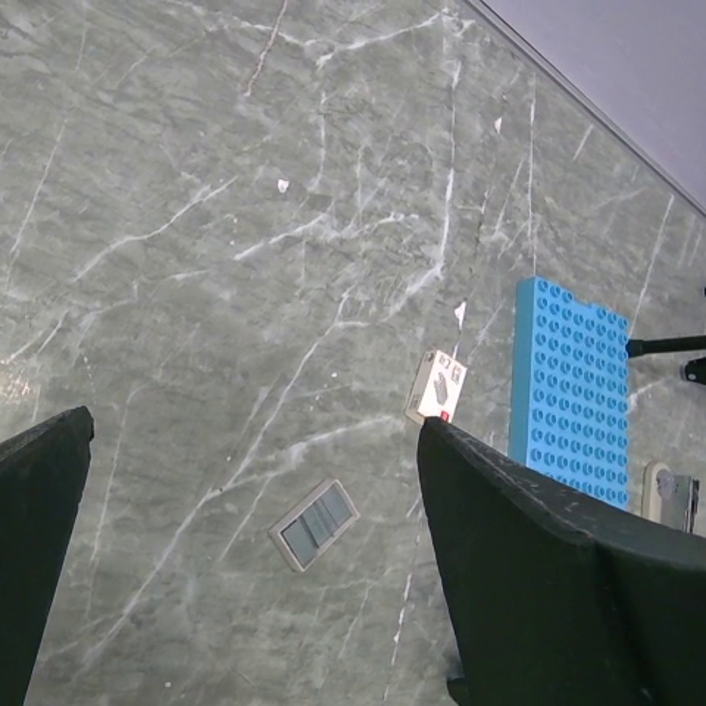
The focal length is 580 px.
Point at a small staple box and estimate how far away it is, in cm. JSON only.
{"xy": [440, 378], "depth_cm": 41.8}
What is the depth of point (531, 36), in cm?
56.7
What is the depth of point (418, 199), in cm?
45.8
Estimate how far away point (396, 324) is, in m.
0.426
